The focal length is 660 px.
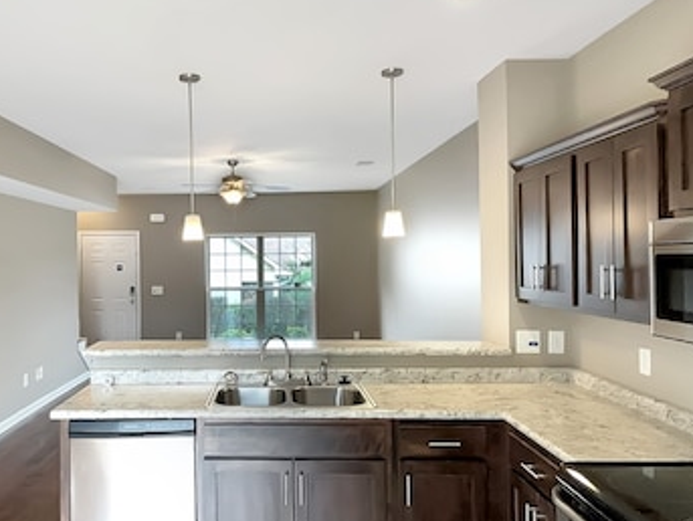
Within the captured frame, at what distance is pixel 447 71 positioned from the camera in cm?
380

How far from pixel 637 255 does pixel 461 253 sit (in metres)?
3.06

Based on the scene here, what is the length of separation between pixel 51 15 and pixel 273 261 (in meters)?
6.85

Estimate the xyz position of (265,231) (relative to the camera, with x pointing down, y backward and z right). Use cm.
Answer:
(-41, -939, -118)

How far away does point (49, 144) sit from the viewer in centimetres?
517

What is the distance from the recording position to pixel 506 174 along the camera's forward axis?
367 centimetres

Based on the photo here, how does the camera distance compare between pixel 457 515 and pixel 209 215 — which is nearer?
pixel 457 515

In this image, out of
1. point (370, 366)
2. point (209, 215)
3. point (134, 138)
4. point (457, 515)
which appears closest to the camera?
point (457, 515)

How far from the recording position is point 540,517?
2.54 metres

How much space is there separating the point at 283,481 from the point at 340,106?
258cm

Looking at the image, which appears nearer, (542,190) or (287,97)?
(542,190)

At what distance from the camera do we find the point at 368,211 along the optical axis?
9.56 meters

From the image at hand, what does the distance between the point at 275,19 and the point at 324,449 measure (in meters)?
1.89

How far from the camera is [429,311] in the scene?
656cm

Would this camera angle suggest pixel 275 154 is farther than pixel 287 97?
Yes

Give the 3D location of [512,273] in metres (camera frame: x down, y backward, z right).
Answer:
(0.08, -3.59, 0.84)

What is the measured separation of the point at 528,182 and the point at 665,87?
109 centimetres

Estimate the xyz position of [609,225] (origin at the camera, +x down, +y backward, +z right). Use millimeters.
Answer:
(-124, -2695, 977)

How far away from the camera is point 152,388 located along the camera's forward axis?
3.36 m

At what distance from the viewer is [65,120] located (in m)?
4.49

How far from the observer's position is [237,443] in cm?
289

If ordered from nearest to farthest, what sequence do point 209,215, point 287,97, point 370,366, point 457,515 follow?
point 457,515 → point 370,366 → point 287,97 → point 209,215

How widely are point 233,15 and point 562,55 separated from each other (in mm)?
1716
